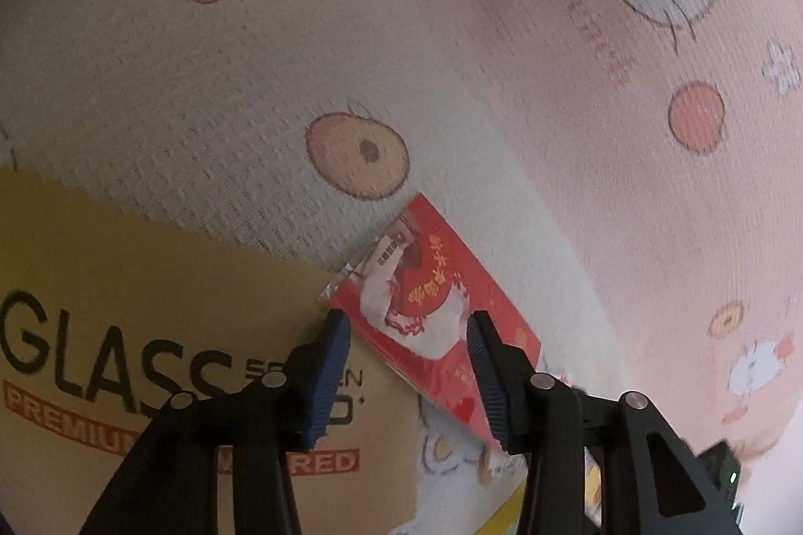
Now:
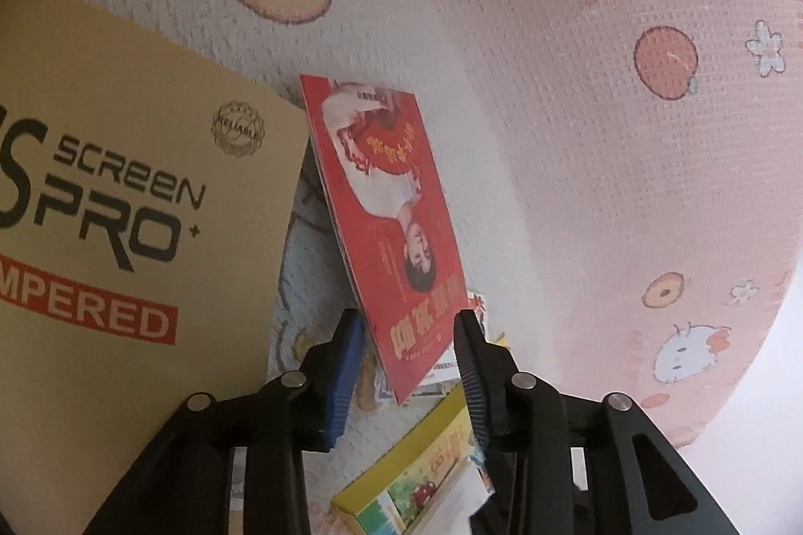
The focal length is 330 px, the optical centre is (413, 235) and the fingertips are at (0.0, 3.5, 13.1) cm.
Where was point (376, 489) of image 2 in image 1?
out of view
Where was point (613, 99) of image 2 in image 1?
[657, 164]
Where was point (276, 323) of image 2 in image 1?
[421, 437]
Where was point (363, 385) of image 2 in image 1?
[484, 467]
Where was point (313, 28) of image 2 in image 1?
[403, 195]
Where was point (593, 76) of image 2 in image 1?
[637, 149]
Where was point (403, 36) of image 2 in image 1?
[472, 166]
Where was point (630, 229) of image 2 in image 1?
[688, 271]
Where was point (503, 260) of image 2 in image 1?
[581, 325]
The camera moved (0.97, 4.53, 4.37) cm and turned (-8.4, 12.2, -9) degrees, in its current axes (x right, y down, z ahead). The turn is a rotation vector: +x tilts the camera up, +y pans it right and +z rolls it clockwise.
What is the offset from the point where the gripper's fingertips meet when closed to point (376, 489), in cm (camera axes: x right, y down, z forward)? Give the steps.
In image 1: out of view, so can't triangulate
Depth ~ 12.9 cm
Right of the camera ~ -1.9 cm
Down from the camera ~ 12.8 cm
From the fingertips = (right, down, depth) - fingertips = (-1.9, 12.8, 12.9) - (0.0, 3.5, 13.1) = (-1.9, 9.3, -0.2) cm
Is that point where the fingertips would close? no
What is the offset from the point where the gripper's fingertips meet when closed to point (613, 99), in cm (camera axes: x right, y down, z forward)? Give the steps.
In image 1: (657, 164)
Lens distortion: too large to triangulate
Depth ~ 21.5 cm
Right of the camera ~ 16.3 cm
Down from the camera ~ -11.1 cm
From the fingertips = (right, down, depth) - fingertips = (16.3, -11.1, 21.5) - (0.0, 3.5, 13.1) = (16.3, -14.6, 8.4) cm
Is that point where the fingertips would close? no
